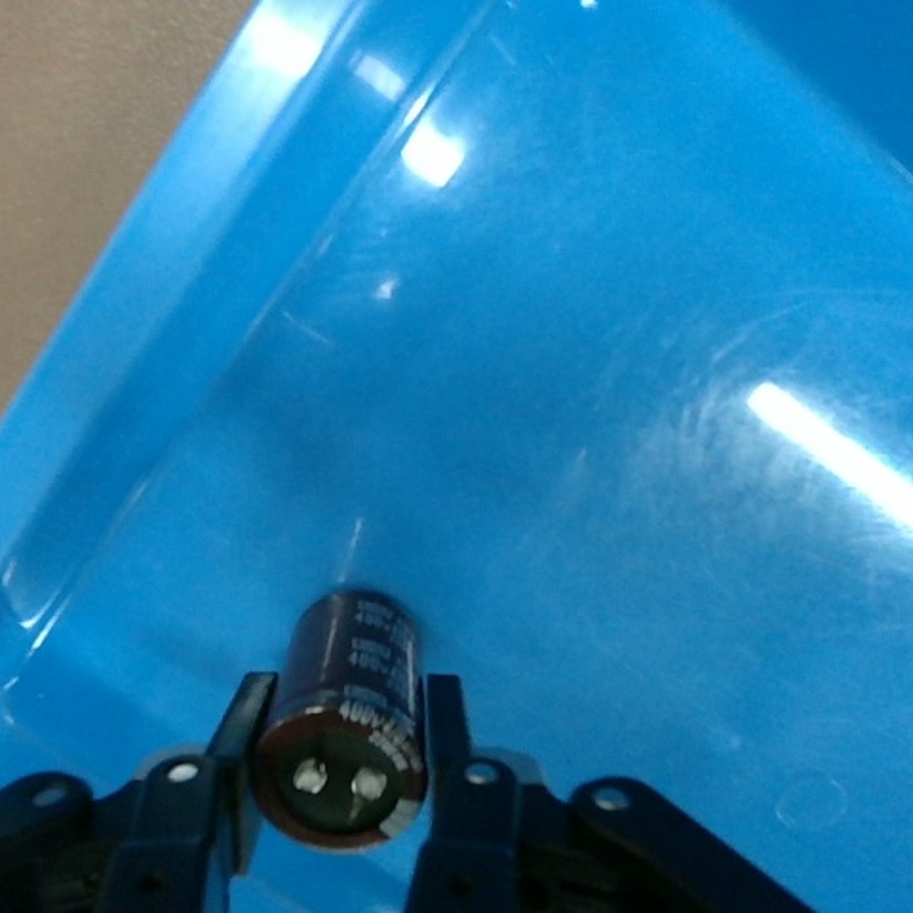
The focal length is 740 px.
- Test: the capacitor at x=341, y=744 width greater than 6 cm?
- No
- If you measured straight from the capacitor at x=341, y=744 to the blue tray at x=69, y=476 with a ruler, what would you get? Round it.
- Approximately 7 cm
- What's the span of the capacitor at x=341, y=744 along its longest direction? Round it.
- Approximately 5 cm
